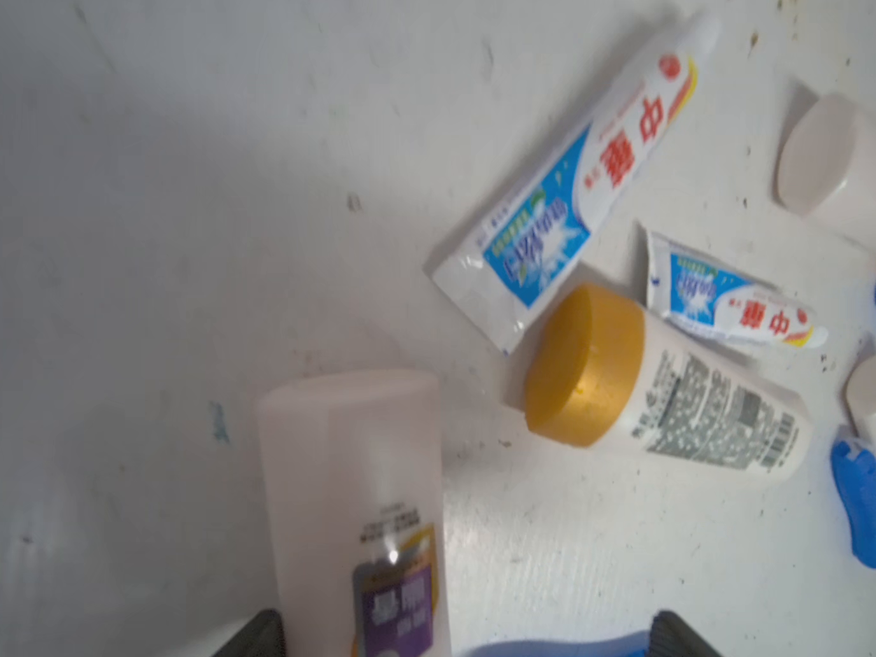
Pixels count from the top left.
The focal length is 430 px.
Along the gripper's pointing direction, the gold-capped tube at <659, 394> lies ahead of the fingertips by 5 centimetres.
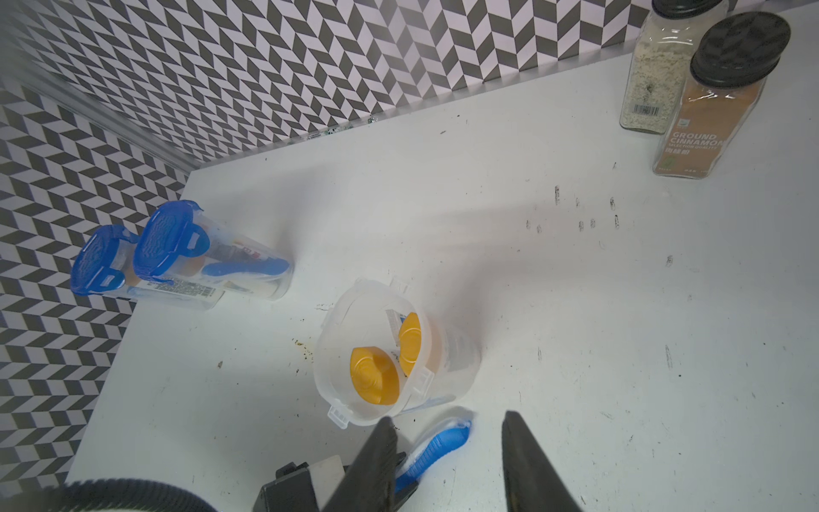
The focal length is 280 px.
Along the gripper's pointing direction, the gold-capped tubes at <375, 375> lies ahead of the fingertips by 7 centimetres.
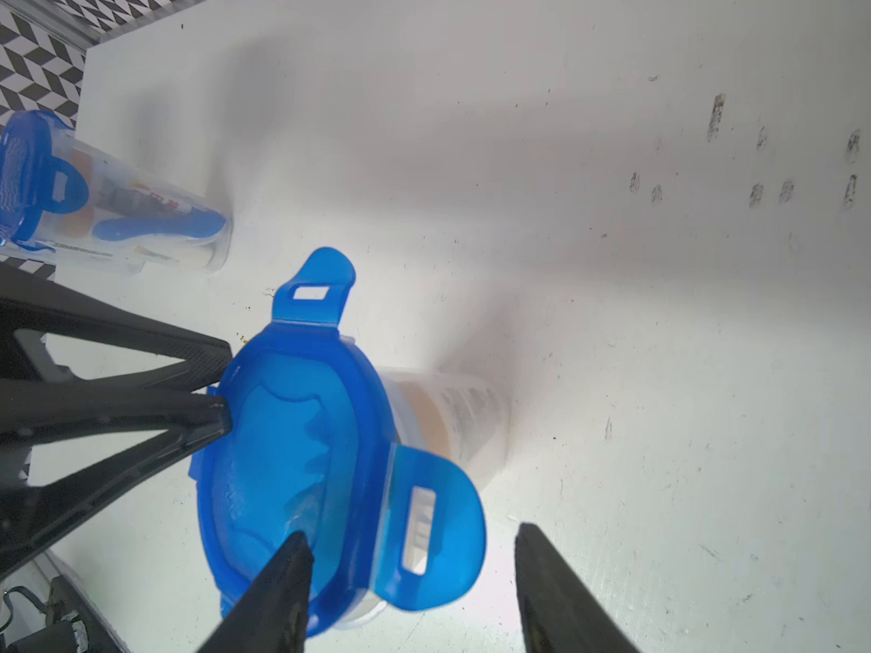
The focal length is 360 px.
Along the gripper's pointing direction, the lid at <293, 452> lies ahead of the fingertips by 3 centimetres.
